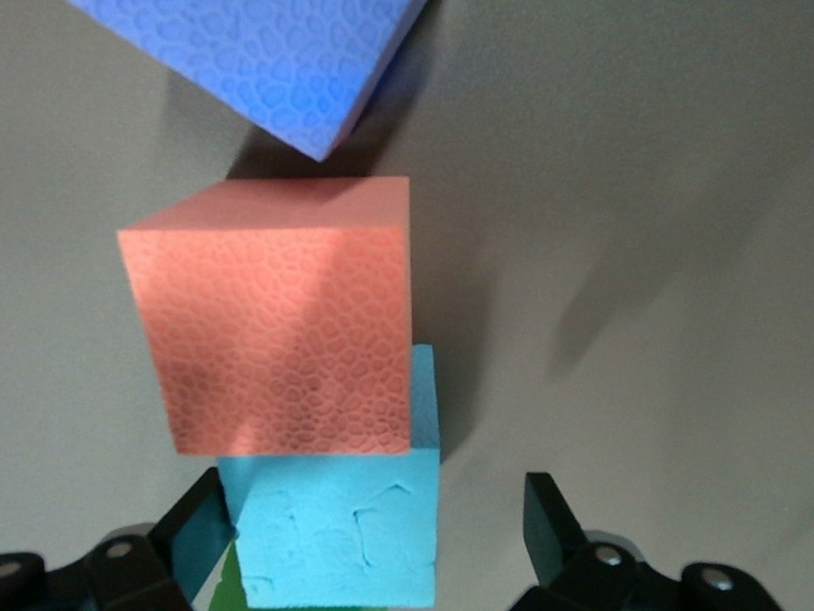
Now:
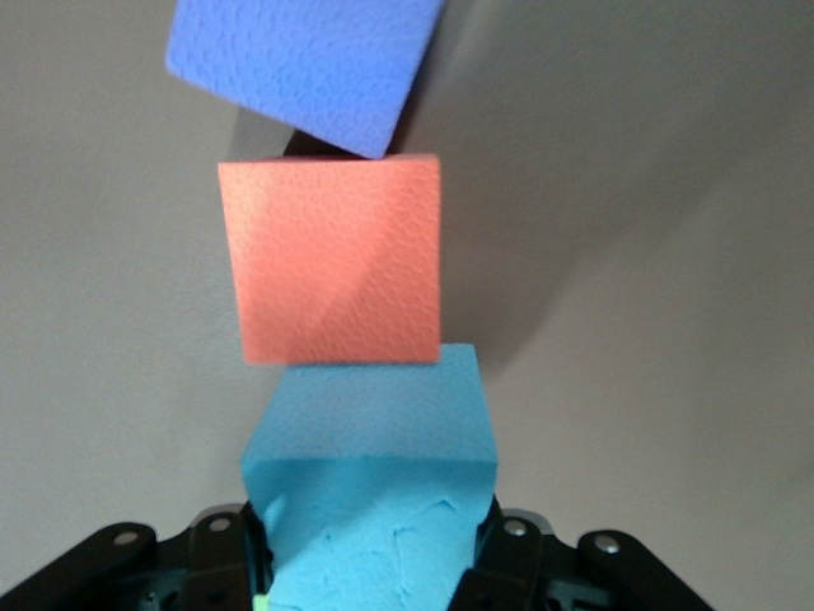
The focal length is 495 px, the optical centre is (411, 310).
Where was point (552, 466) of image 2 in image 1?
[583, 485]
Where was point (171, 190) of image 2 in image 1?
[110, 161]
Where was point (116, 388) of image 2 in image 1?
[59, 408]
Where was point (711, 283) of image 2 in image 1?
[780, 264]
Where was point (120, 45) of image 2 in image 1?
out of view
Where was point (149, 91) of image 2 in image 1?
[71, 28]
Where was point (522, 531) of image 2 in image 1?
on the gripper
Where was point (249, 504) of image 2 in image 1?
on the gripper
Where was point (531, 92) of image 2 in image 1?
[563, 23]
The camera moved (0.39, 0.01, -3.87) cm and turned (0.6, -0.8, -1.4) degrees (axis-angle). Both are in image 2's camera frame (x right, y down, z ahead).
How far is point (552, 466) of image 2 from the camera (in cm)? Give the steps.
Match in image 1: (583, 485)
Lens distortion: small
Corrected for the turn = (583, 485) rotated by (-0.6, 0.8, 1.4) degrees = (587, 496)
Disparity in x = 587 - 552 = 35 px
Pixels from centre = 587 - 411 = 176 px
Depth = (focal length * move right - pixels from centre * move ahead) / disparity = (495 * 0.39 - 176 * (-3.87)) / 35 = (193.05 - (-681.12)) / 35 = 874.17 / 35 = 25.0 cm
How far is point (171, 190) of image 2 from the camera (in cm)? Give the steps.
Match in image 1: (110, 161)
Lens distortion: small
Corrected for the turn = (110, 161) rotated by (-0.6, 0.8, 1.4) degrees = (124, 161)
Disparity in x = 124 - 171 = -47 px
Pixels from centre = 124 - 411 = -287 px
Depth = (focal length * move right - pixels from centre * move ahead) / disparity = (495 * 0.39 - (-287) * (-3.87)) / (-47) = (193.05 - 1110.69) / (-47) = -917.64 / (-47) = 19.5 cm
